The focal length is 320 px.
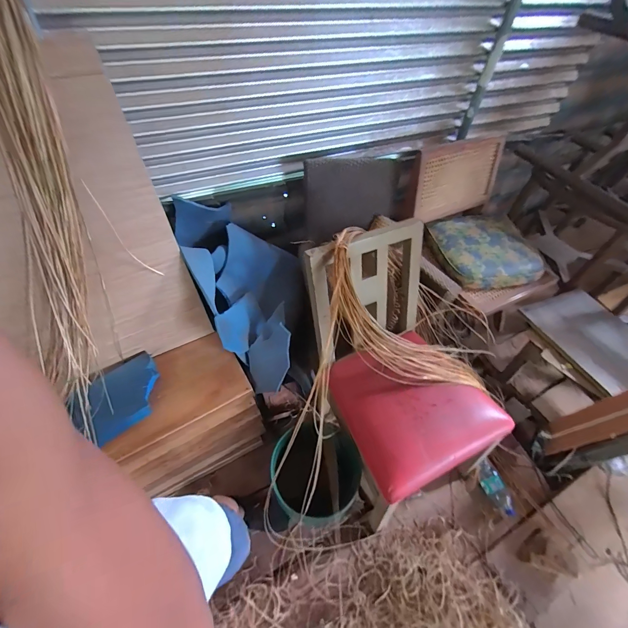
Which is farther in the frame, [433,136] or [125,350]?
[433,136]

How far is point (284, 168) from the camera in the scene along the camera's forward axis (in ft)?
4.176

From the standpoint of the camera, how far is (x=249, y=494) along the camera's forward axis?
47.43 inches

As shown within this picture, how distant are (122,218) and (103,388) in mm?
550

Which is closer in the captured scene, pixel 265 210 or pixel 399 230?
pixel 399 230

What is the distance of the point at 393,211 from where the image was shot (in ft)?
5.140

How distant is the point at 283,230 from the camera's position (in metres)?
1.420

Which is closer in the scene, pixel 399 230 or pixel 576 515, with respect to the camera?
pixel 399 230

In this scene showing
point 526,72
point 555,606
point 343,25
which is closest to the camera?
point 343,25

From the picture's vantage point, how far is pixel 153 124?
0.992 meters

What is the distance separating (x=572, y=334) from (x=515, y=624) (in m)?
1.063

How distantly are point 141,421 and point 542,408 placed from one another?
1.701 metres

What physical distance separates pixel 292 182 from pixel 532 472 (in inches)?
60.29

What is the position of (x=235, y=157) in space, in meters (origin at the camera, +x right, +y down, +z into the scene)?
(-0.287, -0.572, 1.162)

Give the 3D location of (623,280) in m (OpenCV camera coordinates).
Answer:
(1.700, -0.185, 1.745)

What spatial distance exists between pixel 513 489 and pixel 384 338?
0.905 metres

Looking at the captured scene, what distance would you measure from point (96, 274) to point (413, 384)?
1.062 metres

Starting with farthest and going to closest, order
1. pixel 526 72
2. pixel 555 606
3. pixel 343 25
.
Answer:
pixel 526 72 → pixel 555 606 → pixel 343 25

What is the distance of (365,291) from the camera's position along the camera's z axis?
3.409 feet

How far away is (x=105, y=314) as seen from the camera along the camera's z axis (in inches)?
41.43

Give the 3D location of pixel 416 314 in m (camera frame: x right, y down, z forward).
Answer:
(0.386, 0.001, 1.194)

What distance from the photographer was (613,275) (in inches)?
69.24

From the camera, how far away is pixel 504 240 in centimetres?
140.7
